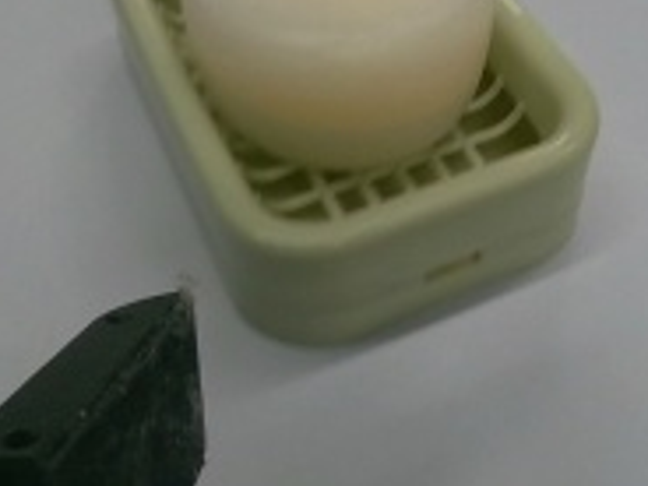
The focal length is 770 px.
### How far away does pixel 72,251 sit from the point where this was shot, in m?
0.183 metres

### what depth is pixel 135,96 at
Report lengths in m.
0.214 metres

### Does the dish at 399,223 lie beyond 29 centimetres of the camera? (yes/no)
No

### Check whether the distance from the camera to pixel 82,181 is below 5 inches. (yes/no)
No

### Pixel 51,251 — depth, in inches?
7.2 inches

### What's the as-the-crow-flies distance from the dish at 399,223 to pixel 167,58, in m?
0.066 metres

